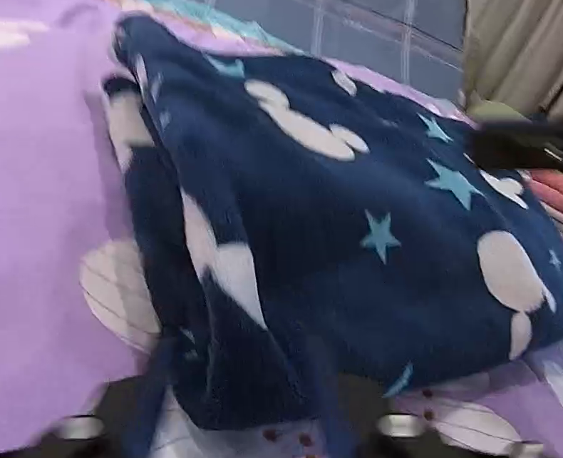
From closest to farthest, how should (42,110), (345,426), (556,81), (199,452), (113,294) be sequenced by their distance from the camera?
(345,426), (199,452), (113,294), (42,110), (556,81)

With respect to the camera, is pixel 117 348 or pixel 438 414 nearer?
pixel 117 348

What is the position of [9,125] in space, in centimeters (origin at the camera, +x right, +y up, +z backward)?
(-16.4, 6.4, -22.6)

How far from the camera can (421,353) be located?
0.600ft

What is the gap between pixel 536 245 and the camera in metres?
0.316

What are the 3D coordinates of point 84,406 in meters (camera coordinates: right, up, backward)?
(-0.067, -0.061, -0.131)

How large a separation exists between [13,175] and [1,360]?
0.109 metres

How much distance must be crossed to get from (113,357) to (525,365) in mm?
269

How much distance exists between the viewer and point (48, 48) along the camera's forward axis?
1.115 ft

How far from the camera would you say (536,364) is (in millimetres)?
275

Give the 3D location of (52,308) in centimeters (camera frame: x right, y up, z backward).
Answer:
(-8.9, -3.1, -15.3)

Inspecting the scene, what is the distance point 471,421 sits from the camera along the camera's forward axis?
0.207 meters

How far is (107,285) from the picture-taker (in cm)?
17.4

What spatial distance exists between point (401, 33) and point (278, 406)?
4.242 feet

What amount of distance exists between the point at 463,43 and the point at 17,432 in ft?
5.119

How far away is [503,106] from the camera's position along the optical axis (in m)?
1.411

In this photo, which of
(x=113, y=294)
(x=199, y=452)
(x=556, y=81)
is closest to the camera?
(x=199, y=452)

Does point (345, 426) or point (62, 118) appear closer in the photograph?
point (345, 426)

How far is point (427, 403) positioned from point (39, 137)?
262 millimetres

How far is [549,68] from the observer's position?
4.398 feet

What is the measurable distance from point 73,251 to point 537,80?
1.700 m

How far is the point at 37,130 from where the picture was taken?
9.15 inches

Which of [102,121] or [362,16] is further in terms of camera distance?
[362,16]
